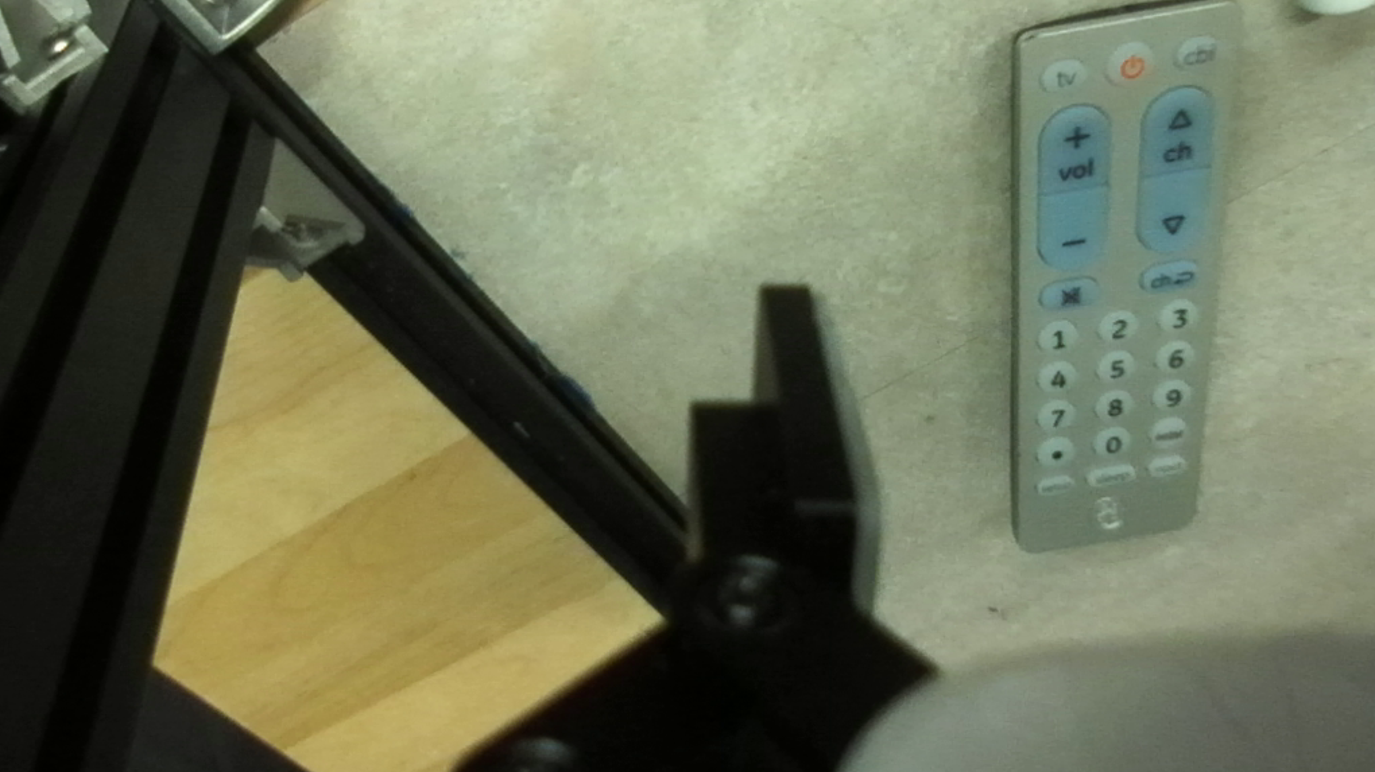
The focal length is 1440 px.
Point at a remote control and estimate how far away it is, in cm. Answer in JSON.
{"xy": [1122, 73], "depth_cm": 30.8}
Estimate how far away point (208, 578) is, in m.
0.401
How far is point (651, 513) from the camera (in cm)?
38.0
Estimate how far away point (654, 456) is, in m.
0.388
